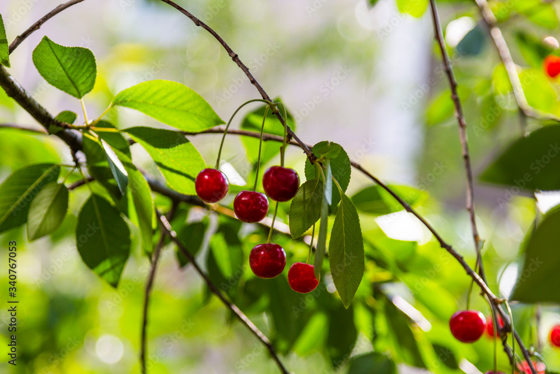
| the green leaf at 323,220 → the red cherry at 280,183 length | 6.9 cm |
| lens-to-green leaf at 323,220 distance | 26.9 cm |
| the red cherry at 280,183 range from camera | 33.2 cm |
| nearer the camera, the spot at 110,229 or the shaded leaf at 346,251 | the shaded leaf at 346,251 |
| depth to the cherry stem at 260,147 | 34.0 cm |
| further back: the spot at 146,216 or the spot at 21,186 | the spot at 21,186 |
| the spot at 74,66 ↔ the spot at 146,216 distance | 10.5 cm |
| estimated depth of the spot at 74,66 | 36.6 cm |
